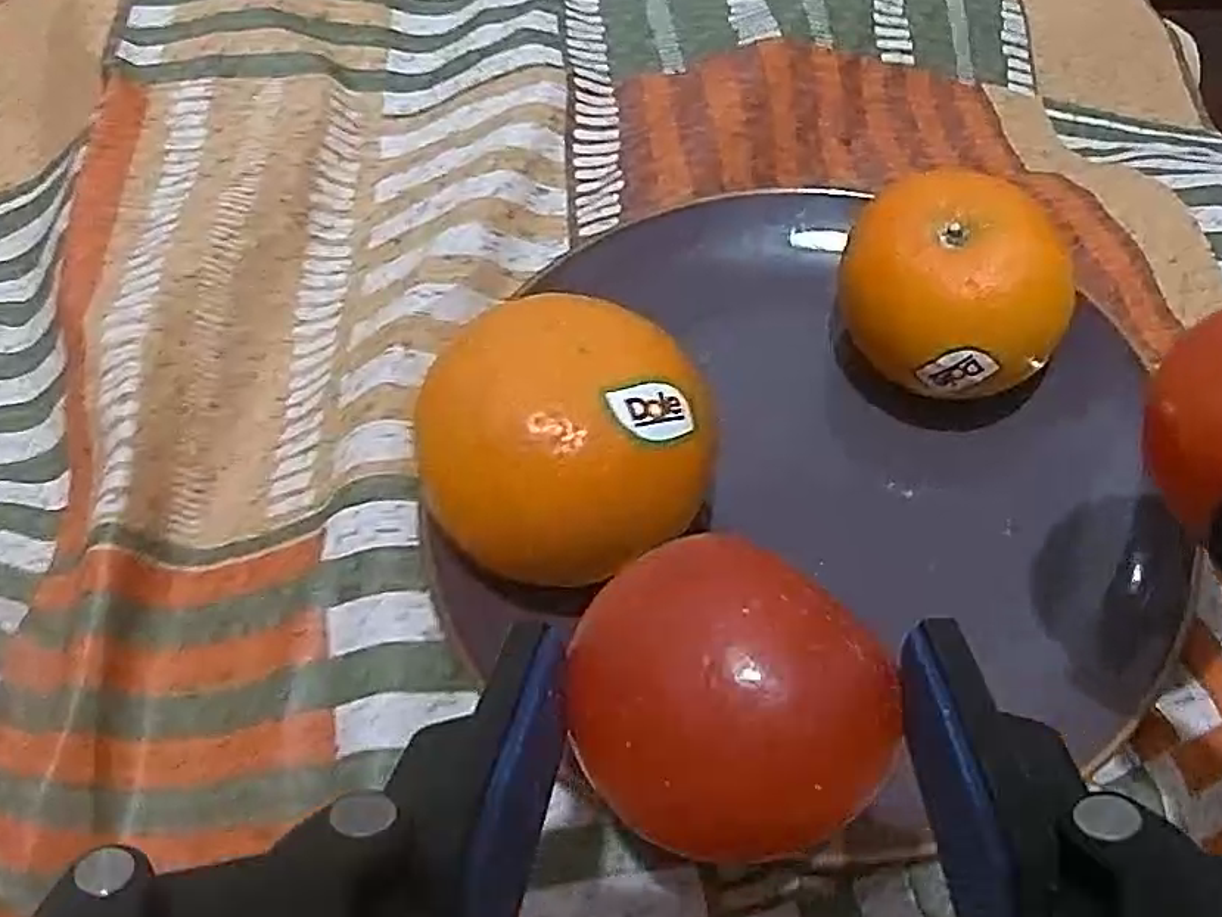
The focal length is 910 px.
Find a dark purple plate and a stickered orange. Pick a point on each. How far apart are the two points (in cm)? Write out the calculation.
Dark purple plate: at (930, 496), depth ≈ 22.8 cm
Stickered orange: at (565, 437), depth ≈ 17.5 cm
Gap across the image ≈ 8.5 cm
Depth gap = 22.8 - 17.5 = 5.3 cm
Total distance = √(gap across the image² + depth gap²) = √(8.5² + 5.3²) = 10.0 cm
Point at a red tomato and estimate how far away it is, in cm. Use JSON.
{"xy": [734, 698], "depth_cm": 10.6}
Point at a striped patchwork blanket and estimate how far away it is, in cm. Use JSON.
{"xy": [149, 289], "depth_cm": 22.6}
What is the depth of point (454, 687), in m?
0.187
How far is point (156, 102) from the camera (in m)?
0.272
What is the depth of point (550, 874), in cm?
16.5
